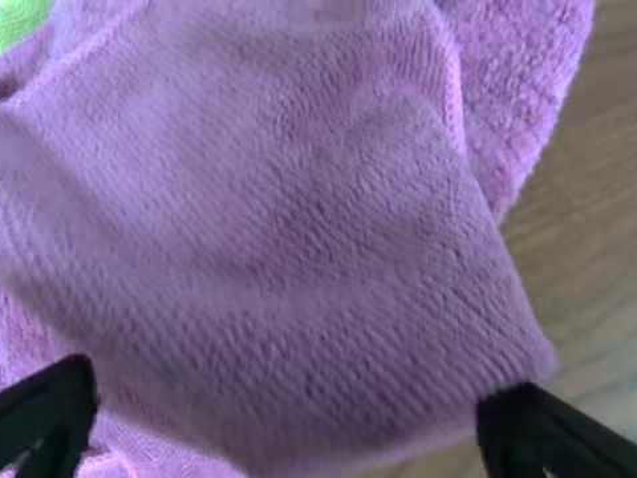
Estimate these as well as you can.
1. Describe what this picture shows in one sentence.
A soft purple cloth is seen close up between two dark gripper tips, with a brown wood-like surface beneath it and a bit of bright green in the top left corner.
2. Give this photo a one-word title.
Cloth
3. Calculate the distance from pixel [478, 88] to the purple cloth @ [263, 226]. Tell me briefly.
approx 8.4 centimetres
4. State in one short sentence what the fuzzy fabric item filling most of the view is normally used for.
It looks like a towel or cleaning cloth, which is normally used for wiping or drying things.
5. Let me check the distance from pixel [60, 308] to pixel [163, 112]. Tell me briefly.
approx 5.5 centimetres
